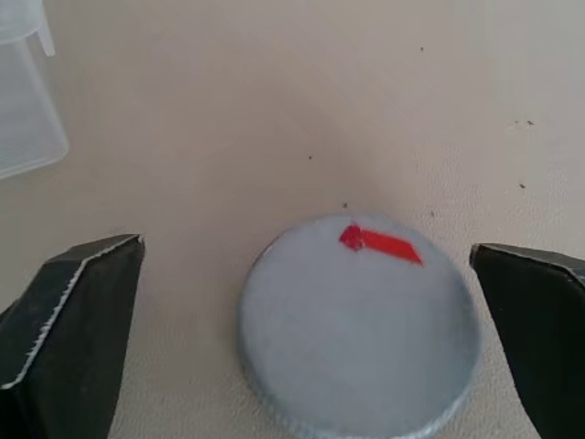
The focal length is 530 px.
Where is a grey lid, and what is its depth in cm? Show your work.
Pixel: (359, 343)
Edge pixels: (238, 335), (479, 335)
Apparent span = 479 - 238 = 241 px
Real span ~ 4.5 cm
Depth = focal length * real span / apparent span = 530 * 4.5 / 241 = 9.9 cm
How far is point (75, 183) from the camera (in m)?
0.128
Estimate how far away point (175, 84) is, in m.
0.146
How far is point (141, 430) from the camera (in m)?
0.094
